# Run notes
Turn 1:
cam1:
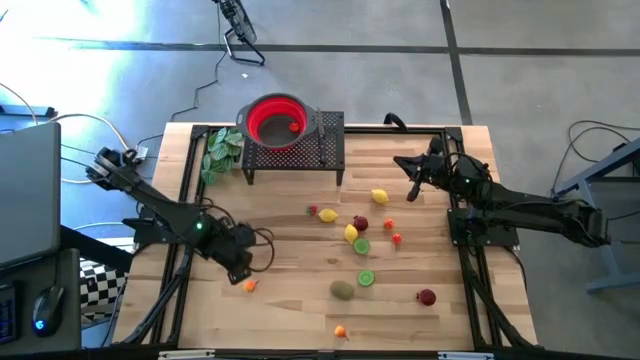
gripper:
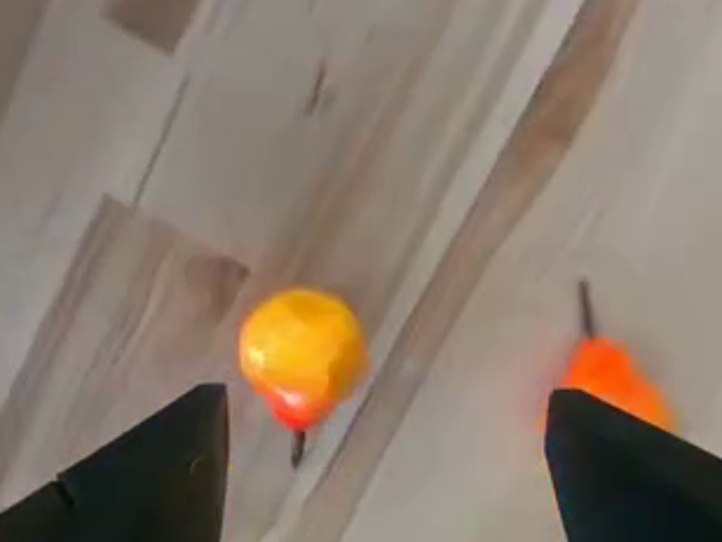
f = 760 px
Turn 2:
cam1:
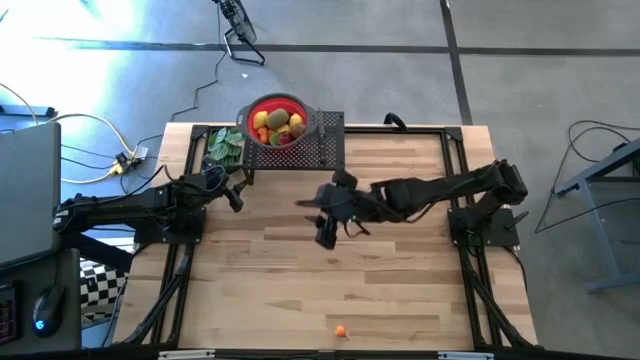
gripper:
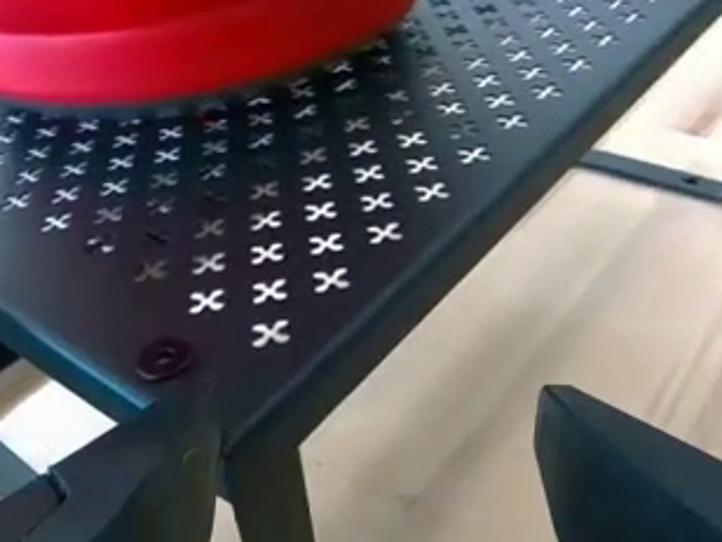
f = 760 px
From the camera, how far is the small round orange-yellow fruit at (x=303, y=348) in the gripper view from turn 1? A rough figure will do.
Roughly 18 cm.
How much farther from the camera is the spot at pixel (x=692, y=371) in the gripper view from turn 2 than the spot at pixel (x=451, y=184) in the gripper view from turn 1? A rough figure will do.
10 cm.
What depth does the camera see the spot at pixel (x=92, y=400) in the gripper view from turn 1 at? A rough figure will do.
Roughly 20 cm.
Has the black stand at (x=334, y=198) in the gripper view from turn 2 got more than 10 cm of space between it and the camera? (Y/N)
Y.
